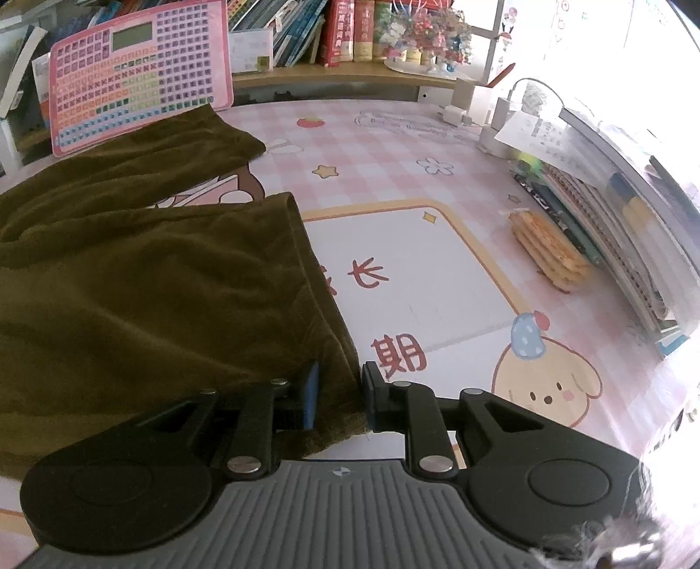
[request] Pixel column 389, row 186 is less than 30 inches from camera, true? True or false?
[reply] true
[request] How far away does pixel column 206, row 400 sit from the point where this was shot? I need it in inches. Digits only.
[reply] 3.2
[request] What's the 3D distance pixel column 597, row 397 to pixel column 206, row 400? I need it in inches. Digits only.
[reply] 9.2
[request] How much distance lies between pixel column 389, row 186 and pixel column 414, row 171, point to point? I need it in inches. Digits only.
[reply] 1.9
